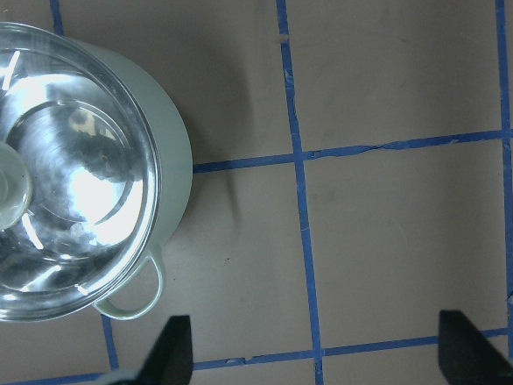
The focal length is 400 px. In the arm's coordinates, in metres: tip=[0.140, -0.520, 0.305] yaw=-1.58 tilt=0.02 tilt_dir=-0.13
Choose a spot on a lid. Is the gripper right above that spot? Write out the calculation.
Lid: at (79, 160)
Going straight down, the gripper lands at: (292, 206)
Offset right in the picture ≈ -0.218 m
Offset up in the picture ≈ 0.058 m
Picture right, in the arm's axes = (cos(yaw), sin(yaw)) = (cos(-1.58), sin(-1.58)) = (-0.009, -1.000)
Picture up, in the arm's axes = (-sin(yaw), cos(yaw)) = (1.000, -0.009)
Move = offset right · picture right + offset up · picture up = -0.218 · (-0.009, -1.000) + 0.058 · (1.000, -0.009) = (0.060, 0.217) m
Goal = tip + move = (0.140, -0.520) + (0.060, 0.217) = (0.200, -0.303) m
Length of the move = √(0.060² + 0.217²) = 0.225 m
Lined up (within 0.02 m)? 0.225 ≥ 0.02, so no
